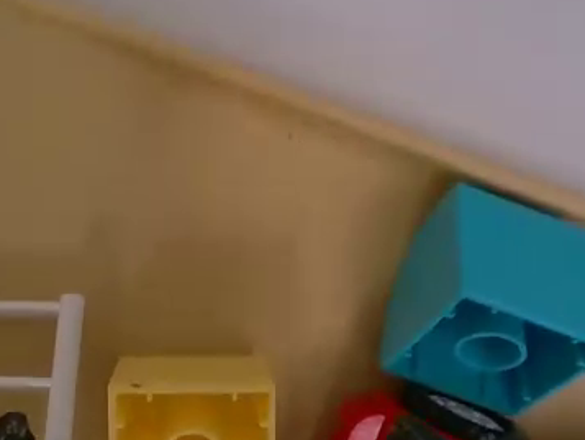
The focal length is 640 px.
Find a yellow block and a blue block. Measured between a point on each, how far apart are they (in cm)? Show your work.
Yellow block: pixel (192, 417), depth ≈ 12.6 cm
Blue block: pixel (502, 317), depth ≈ 12.2 cm
Difference in the image plane ≈ 6.3 cm
Depth difference = 12.6 − 12.2 = 0.4 cm
Distance = √(difference in the image plane² + depth difference²) = √(6.3² + 0.4²) = 6.3 cm
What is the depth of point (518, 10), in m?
0.137
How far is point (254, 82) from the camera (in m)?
0.132
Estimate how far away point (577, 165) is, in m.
0.139
